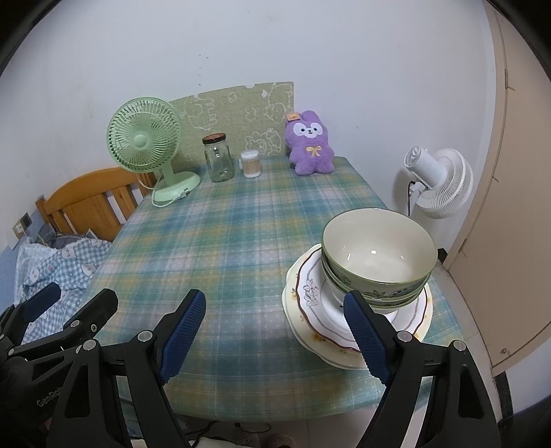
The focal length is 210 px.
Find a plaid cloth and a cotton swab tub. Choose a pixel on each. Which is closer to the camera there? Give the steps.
Plaid cloth: at (224, 241), depth: about 41.4 cm
Cotton swab tub: at (250, 164), depth: about 59.8 cm
Depths: 41.4 < 59.8
Answer: plaid cloth
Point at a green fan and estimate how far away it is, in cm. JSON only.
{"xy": [148, 145], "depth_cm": 42.8}
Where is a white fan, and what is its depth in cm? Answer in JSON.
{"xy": [437, 183], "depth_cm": 57.1}
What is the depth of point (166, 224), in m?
0.48
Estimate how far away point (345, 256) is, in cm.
23.5
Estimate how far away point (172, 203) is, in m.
0.56
